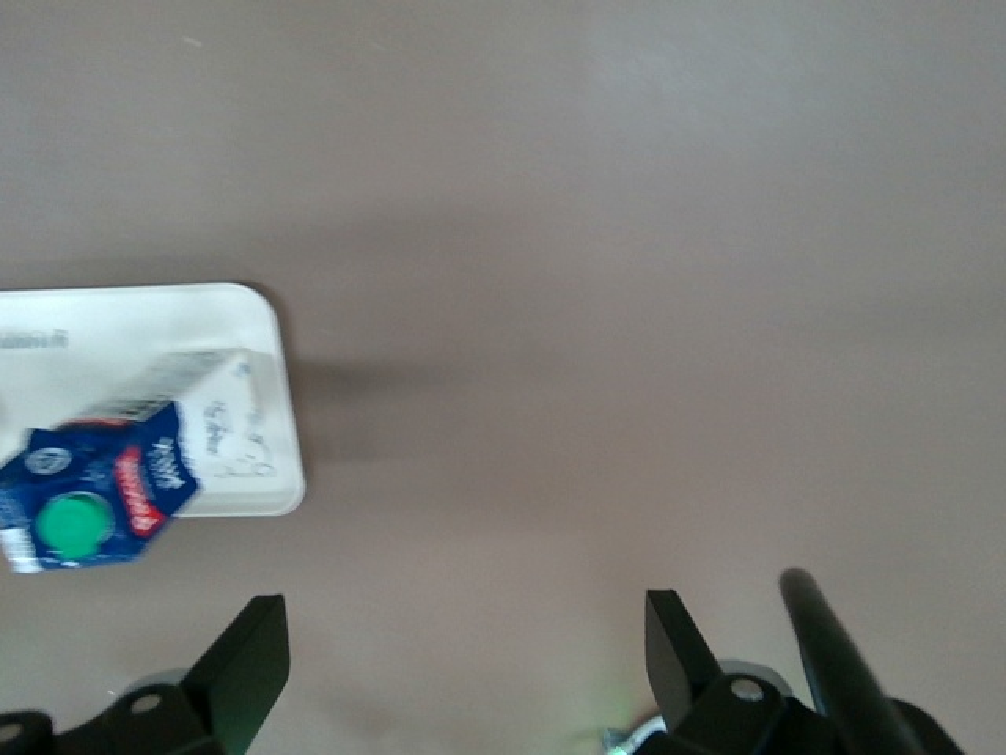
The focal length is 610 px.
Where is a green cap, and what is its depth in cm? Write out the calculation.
Location: (74, 522)
Opposite edges: (49, 500), (100, 544)
Size in pixels = √((100 − 49)² + (544 − 500)²) = 67 px
Actual size ≈ 3.7 cm
Depth = focal length × actual size / size in pixels = 610 × 3.7 / 67 = 33.7 cm
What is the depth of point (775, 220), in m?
0.475
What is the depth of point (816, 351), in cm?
51.2
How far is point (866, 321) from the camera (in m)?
0.502
